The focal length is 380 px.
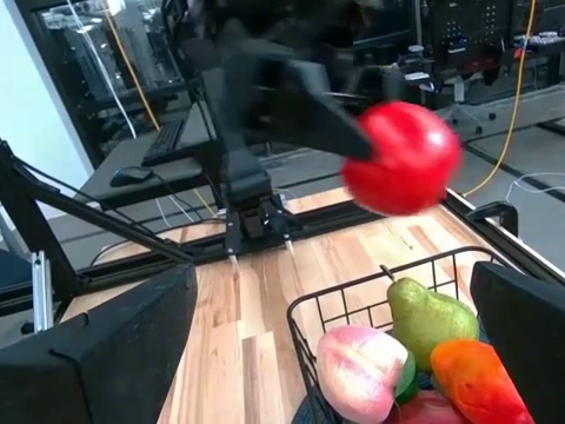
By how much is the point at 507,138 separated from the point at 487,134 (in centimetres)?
23.6

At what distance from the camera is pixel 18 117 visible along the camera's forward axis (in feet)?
9.59

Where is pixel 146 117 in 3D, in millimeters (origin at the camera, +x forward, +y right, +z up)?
(3551, -1240, 869)

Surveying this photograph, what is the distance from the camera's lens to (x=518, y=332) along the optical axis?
0.08 m

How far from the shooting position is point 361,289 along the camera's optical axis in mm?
561

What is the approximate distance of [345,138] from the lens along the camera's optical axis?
0.781 feet

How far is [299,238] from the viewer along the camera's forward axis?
0.72m

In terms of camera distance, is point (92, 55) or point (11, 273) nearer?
point (11, 273)

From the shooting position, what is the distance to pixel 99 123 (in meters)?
3.57

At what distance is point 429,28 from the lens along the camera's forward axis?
2156 mm

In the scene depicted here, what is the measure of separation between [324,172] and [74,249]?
6.524 feet

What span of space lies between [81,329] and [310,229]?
669 mm

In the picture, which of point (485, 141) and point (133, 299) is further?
point (485, 141)

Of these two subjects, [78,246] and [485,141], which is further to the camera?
[485,141]

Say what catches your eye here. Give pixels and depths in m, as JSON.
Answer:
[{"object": "pear", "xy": [429, 320], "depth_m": 0.339}]

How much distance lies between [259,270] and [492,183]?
7.912 ft

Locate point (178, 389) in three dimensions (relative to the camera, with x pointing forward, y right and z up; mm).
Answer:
(478, -129, -220)

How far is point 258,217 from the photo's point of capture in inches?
28.24
